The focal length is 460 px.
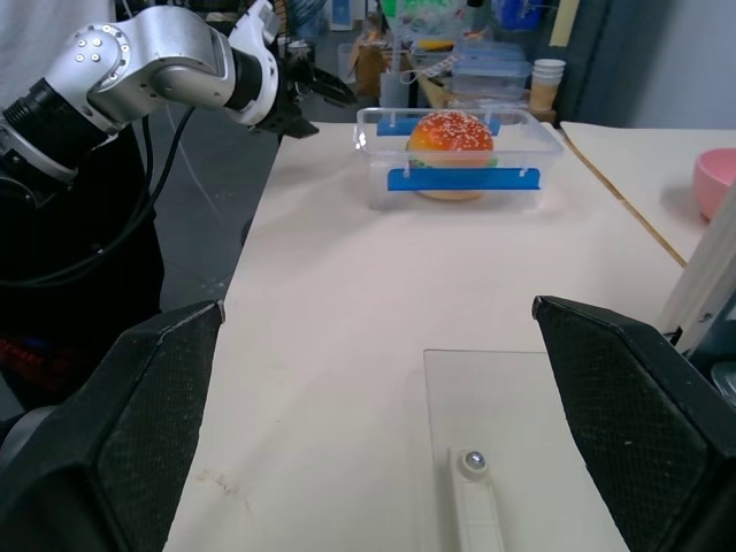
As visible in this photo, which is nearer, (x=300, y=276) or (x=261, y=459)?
(x=261, y=459)

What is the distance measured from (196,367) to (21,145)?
1.122ft

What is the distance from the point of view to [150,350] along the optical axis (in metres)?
0.070

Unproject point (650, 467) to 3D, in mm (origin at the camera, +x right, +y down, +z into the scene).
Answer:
(42, 28, 64)

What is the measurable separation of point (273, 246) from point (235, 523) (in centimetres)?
23.8

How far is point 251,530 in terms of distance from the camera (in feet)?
0.712

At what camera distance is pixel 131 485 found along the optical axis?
0.198 feet

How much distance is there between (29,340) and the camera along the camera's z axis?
0.710 metres

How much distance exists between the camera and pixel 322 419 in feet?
0.873

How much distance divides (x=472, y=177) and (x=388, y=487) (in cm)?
29.7

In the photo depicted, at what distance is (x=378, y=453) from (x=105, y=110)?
31.1 cm

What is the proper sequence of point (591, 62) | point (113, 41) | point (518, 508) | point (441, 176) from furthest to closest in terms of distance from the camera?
point (591, 62)
point (441, 176)
point (113, 41)
point (518, 508)

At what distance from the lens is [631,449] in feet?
0.222

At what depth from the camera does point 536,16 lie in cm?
96.9

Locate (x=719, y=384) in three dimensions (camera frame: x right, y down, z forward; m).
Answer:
(0.197, 0.061, 0.244)

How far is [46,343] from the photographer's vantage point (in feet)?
2.362

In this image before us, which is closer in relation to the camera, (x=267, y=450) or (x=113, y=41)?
(x=267, y=450)

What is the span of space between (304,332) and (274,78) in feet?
0.737

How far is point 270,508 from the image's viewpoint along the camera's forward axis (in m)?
0.226

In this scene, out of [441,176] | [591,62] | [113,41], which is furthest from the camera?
[591,62]

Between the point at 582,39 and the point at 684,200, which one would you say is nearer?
the point at 684,200

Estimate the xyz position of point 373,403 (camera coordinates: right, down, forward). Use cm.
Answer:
(0.8, 7.8, 27.5)

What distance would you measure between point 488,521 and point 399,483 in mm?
47
